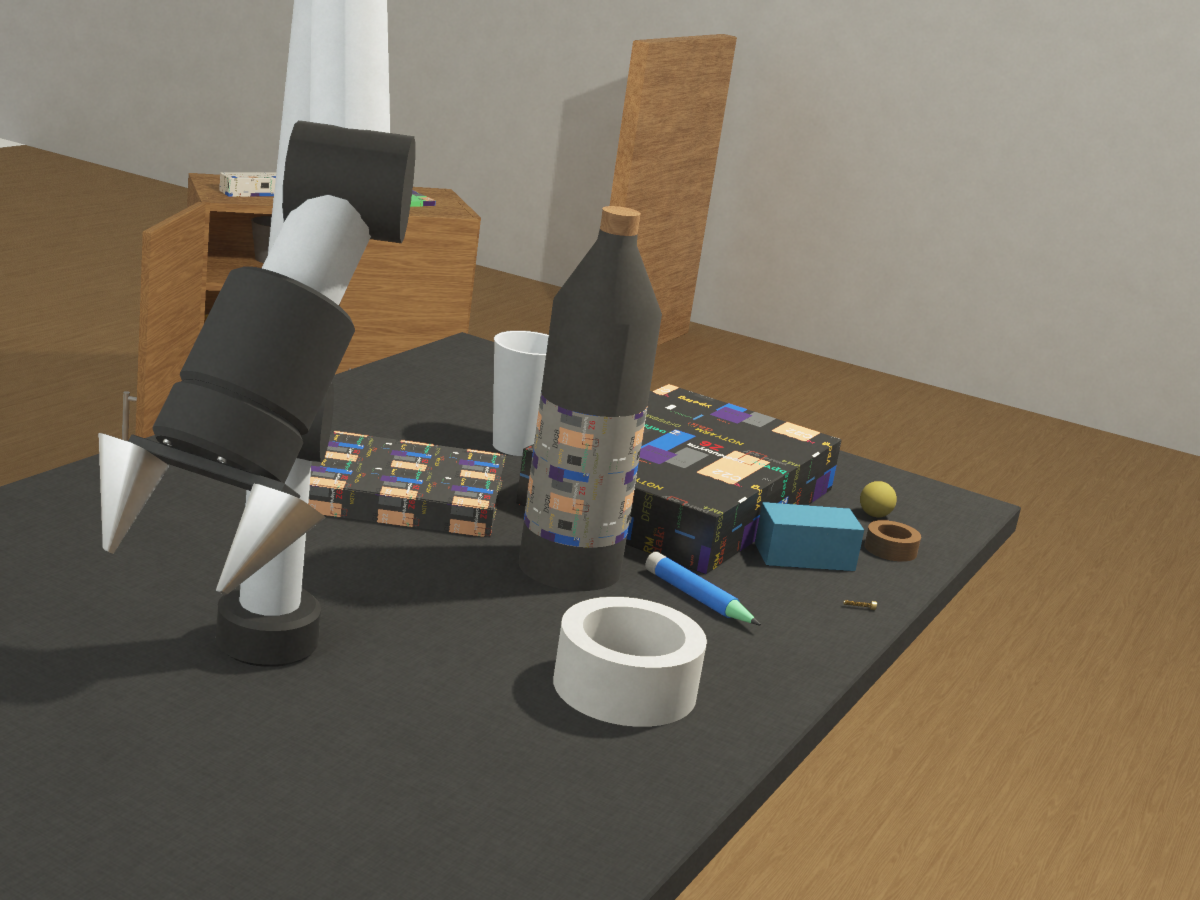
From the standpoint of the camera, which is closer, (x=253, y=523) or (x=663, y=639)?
(x=253, y=523)

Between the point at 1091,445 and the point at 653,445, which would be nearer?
the point at 653,445

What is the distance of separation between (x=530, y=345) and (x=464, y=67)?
13.148 ft

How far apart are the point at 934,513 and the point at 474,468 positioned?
47.1 cm

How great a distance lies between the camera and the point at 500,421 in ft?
5.148

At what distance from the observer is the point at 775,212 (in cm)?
506.3

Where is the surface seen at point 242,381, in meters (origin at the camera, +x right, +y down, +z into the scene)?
(-0.173, -0.033, 0.768)

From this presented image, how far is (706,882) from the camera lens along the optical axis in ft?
7.930

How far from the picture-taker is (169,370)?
2.789m

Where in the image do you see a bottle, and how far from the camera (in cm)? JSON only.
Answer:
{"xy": [592, 413], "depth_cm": 125.7}

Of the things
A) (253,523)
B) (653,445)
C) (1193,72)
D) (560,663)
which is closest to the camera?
(253,523)

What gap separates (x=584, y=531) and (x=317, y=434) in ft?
0.968

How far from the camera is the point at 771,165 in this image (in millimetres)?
5027

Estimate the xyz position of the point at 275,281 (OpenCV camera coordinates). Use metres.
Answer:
(-0.160, -0.083, 0.781)

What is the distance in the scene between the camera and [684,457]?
4.854 feet

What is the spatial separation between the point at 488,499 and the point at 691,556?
0.607ft

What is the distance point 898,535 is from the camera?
1496 millimetres

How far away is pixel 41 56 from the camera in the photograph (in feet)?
20.268
